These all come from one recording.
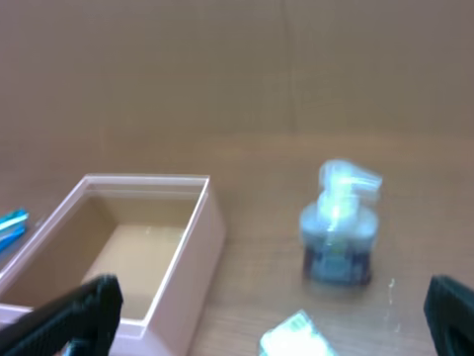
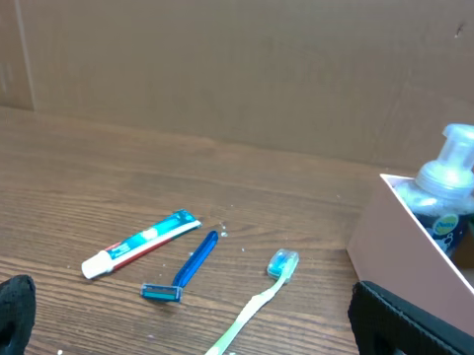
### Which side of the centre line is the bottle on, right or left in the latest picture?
right

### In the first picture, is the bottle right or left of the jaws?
right

